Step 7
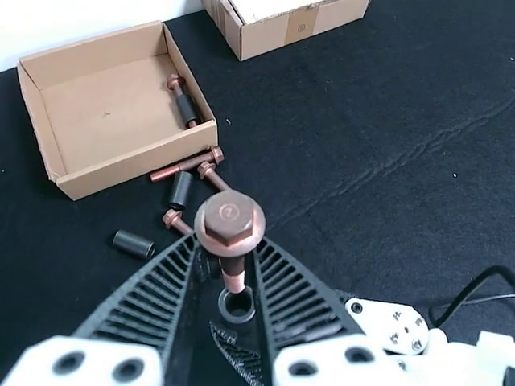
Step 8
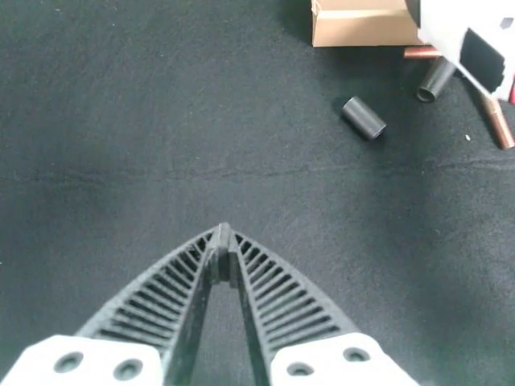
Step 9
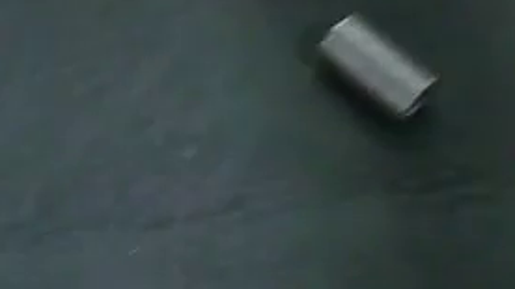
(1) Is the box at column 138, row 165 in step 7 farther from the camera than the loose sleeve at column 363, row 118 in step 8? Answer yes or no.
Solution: yes
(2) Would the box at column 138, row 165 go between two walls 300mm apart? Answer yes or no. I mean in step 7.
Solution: yes
